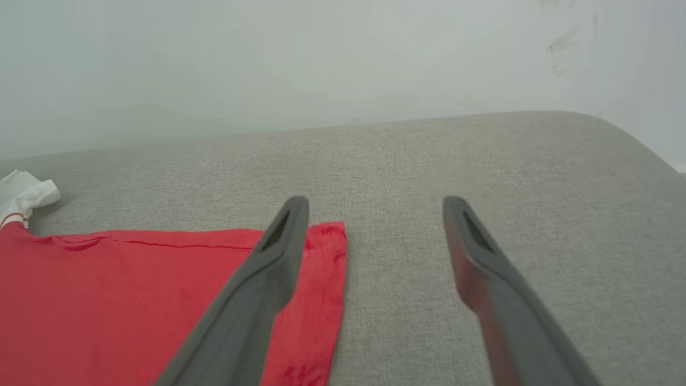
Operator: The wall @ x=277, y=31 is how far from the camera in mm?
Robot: 529mm
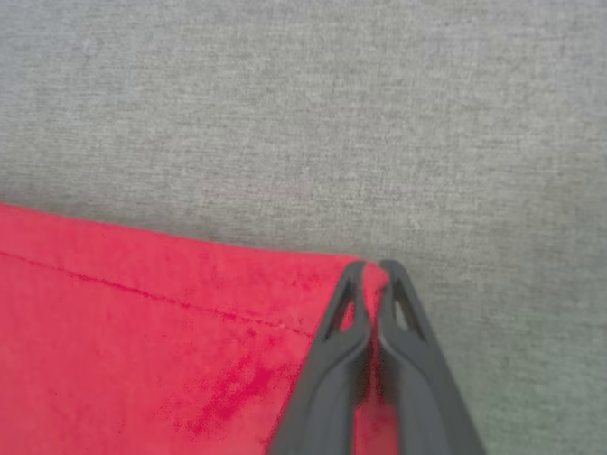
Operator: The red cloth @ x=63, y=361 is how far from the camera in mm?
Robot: 158mm
